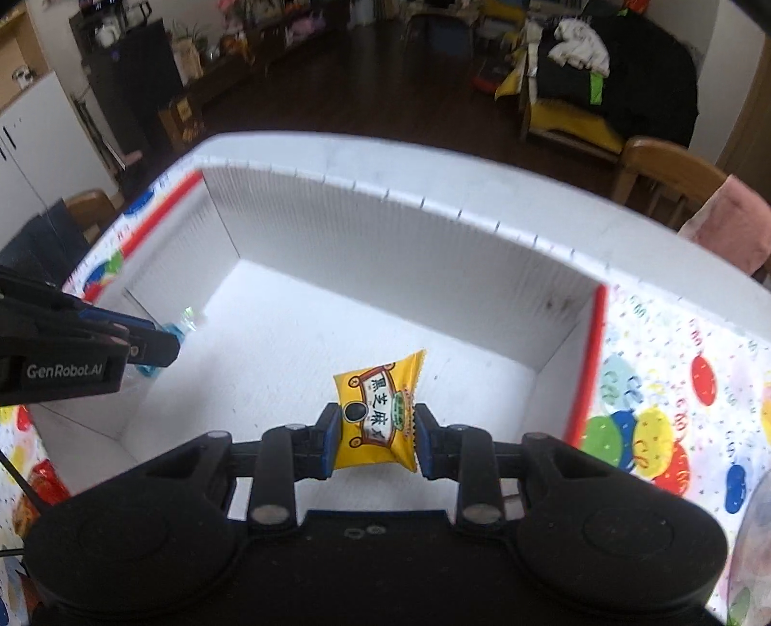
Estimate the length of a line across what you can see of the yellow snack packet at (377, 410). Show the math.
True size ≈ 4.2 cm
Endpoints: (376, 463), (379, 366)
Size in pixels = √((379 − 376)² + (463 − 366)²) = 97 px
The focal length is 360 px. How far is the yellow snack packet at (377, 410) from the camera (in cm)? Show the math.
Depth = focal length × true size / size in pixels = 360 × 4.2 / 97 = 15.6 cm
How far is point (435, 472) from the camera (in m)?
0.099
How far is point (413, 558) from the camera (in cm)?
4.7
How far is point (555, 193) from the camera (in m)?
0.345
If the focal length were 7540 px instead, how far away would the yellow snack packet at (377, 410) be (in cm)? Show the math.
Depth = focal length × true size / size in pixels = 7540 × 4.2 / 97 = 326.5 cm
